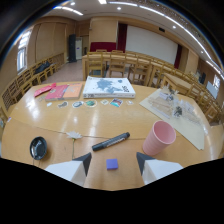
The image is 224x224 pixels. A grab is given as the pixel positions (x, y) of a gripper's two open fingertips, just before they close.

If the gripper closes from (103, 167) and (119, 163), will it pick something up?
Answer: Yes

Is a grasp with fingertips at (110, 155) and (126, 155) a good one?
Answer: No

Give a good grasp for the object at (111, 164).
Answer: [[102, 165], [120, 164]]

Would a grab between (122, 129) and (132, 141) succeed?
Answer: No

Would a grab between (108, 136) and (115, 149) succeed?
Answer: Yes

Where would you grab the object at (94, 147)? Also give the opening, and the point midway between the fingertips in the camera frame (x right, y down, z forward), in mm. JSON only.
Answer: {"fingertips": [[109, 138], [114, 148]], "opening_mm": 41, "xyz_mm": [-1, 100, 276]}

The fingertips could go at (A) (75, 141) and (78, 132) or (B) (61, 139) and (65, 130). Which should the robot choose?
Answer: A

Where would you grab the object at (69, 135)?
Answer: [[73, 144], [79, 129]]

